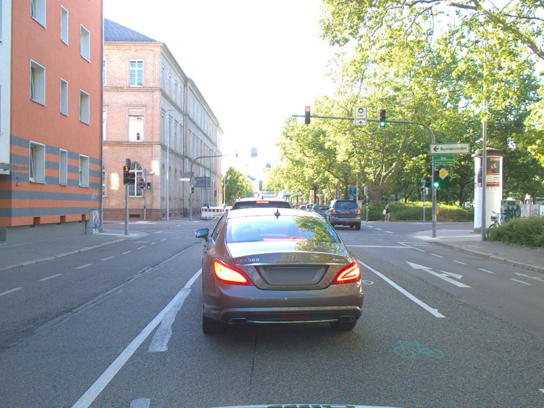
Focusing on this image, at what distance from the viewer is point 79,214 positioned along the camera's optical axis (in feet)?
79.8

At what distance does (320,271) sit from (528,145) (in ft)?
48.3

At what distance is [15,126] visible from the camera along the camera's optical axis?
18.1 m

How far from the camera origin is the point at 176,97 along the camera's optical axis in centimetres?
5277

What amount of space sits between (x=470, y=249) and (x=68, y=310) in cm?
1467

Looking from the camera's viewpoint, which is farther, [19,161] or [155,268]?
[19,161]

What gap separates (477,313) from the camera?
7.75 m

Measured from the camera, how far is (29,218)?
19.2 metres

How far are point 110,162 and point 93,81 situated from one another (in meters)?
18.9

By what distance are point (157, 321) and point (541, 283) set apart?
27.0ft

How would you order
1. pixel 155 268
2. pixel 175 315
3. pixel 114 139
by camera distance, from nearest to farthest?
pixel 175 315 < pixel 155 268 < pixel 114 139

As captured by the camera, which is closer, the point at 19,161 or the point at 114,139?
the point at 19,161

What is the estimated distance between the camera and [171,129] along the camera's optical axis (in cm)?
4993

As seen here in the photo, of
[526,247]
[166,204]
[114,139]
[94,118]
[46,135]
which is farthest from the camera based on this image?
[166,204]

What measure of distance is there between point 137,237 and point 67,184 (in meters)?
4.27

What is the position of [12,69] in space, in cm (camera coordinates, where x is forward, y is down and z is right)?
(1799, -418, -845)

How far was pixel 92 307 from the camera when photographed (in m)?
8.31

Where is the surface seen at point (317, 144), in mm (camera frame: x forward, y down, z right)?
(65526, -6790, 5388)

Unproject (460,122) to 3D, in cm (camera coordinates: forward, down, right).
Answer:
(4543, -647, 1573)

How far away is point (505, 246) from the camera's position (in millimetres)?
19349

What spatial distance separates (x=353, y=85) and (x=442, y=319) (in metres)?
44.5

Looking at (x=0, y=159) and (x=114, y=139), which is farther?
(x=114, y=139)

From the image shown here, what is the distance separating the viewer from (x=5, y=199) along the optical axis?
18016 mm
